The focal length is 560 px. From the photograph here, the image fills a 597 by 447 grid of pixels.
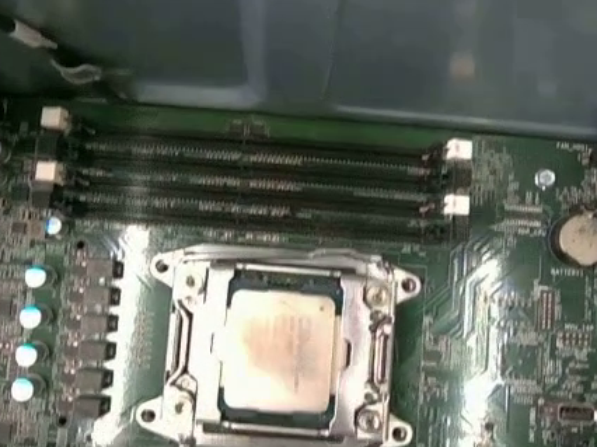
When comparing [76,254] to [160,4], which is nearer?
[160,4]

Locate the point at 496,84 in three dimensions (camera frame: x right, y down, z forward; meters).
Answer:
(0.066, -0.046, 0.189)

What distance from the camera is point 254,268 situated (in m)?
0.206

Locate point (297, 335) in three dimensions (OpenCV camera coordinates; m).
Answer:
(0.000, 0.041, 0.200)

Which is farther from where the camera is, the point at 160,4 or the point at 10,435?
the point at 10,435

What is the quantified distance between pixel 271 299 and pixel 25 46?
0.387ft

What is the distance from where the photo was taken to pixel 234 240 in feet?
0.700

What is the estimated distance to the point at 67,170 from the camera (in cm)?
20.3

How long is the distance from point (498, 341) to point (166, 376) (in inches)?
4.96

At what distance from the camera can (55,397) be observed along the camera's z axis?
0.200 meters

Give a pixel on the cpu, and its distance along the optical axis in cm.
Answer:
[280,352], 19.9 cm

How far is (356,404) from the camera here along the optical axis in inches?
7.77

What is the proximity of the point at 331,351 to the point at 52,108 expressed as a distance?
0.468 feet

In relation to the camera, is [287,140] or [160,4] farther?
[287,140]

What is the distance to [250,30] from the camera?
0.550 ft

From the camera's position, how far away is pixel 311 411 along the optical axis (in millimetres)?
196

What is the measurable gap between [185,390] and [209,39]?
0.120 m

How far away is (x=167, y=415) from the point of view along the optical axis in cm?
19.7

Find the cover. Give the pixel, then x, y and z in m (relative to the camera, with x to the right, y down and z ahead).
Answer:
(377,296), at (0.029, 0.027, 0.206)
